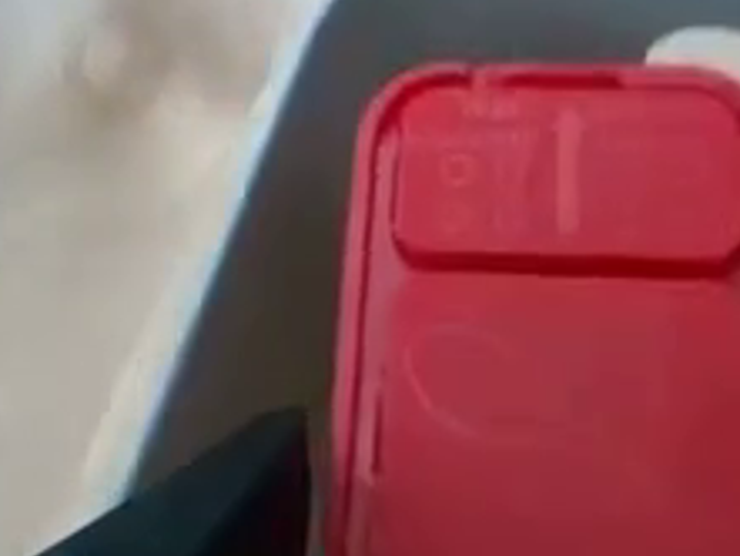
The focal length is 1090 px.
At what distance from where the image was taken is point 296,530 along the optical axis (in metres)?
0.10

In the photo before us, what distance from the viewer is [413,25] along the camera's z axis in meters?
0.14

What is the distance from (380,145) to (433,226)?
13 millimetres

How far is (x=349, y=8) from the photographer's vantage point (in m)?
0.14

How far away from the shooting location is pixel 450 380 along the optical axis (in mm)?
109

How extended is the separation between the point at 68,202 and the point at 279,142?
0.10 meters

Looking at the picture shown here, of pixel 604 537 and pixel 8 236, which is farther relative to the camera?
pixel 8 236

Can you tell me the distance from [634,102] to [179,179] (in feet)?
0.40

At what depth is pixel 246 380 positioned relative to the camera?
0.13 metres

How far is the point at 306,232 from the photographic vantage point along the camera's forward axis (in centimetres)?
13.9

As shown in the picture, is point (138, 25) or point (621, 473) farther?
point (138, 25)

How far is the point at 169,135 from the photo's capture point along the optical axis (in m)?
0.22

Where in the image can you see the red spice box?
(567, 370)

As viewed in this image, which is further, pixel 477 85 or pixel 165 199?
pixel 165 199

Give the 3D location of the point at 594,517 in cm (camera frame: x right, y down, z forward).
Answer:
(2.1, 2.3, 10.1)

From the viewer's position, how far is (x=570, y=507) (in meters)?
0.10

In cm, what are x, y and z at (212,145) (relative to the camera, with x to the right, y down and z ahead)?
(-3.1, -2.7, 22.1)
